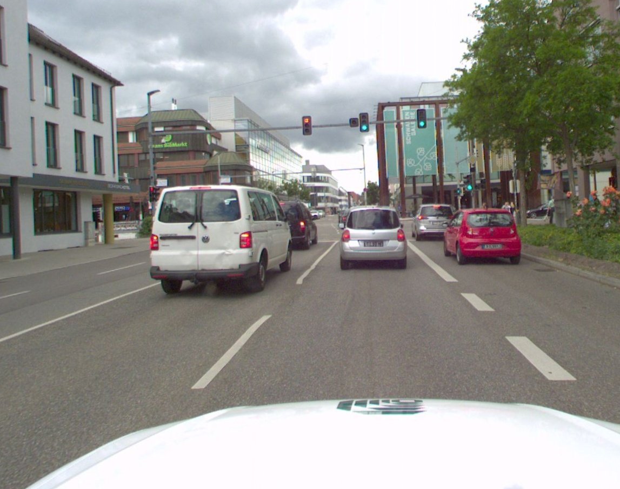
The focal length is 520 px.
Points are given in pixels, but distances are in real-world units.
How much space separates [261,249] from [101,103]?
93.2 ft

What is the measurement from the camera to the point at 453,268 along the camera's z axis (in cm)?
1249

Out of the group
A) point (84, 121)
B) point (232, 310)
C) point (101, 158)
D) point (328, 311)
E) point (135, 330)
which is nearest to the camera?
point (135, 330)

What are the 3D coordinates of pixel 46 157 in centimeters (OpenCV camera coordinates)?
(-1340, -456, 2883)

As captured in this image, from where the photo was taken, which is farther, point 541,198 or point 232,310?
point 541,198

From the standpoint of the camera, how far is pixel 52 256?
24807 mm

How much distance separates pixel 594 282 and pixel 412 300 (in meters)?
4.07

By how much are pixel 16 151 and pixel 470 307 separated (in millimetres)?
20747

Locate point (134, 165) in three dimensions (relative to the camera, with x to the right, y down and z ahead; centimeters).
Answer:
(-2337, -1083, 7437)

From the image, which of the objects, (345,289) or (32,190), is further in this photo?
(32,190)

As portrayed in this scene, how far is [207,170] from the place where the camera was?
67589 mm

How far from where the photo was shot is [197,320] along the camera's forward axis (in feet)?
25.3

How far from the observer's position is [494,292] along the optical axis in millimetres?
8853

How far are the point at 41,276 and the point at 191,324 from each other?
11.8 m

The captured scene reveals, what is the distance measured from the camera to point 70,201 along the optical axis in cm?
3169

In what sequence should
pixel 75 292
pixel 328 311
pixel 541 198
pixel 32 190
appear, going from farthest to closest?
pixel 541 198
pixel 32 190
pixel 75 292
pixel 328 311

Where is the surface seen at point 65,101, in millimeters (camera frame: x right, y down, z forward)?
(-13243, -7881, 30193)

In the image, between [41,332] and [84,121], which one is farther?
[84,121]

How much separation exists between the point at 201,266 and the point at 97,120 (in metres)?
28.3

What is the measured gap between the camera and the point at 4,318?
895cm

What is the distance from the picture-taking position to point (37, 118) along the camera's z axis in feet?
91.2

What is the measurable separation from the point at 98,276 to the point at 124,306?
21.0 ft

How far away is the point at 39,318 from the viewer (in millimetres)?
8614
